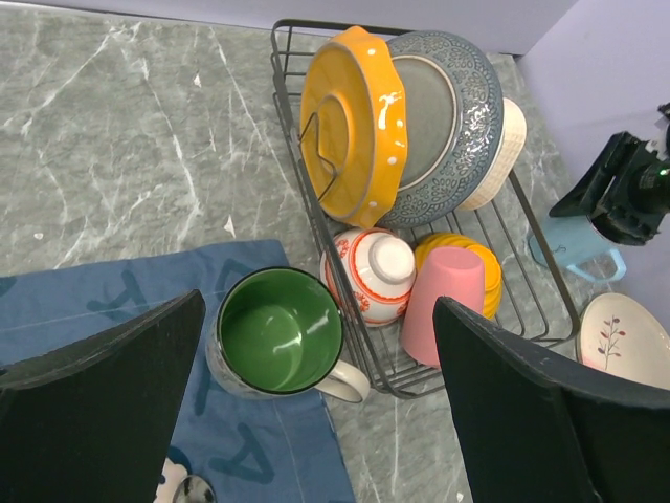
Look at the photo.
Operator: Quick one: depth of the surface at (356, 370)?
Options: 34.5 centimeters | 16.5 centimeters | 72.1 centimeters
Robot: 34.5 centimeters
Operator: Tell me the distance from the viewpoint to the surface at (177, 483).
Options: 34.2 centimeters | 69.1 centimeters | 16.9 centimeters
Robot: 34.2 centimeters
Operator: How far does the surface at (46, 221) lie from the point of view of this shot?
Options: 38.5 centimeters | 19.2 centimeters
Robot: 38.5 centimeters
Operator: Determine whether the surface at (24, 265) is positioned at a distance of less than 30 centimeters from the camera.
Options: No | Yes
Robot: No
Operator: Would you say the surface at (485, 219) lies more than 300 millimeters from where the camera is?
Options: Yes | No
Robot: Yes
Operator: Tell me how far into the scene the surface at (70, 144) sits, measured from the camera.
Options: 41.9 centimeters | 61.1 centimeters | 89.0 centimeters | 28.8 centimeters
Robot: 41.9 centimeters
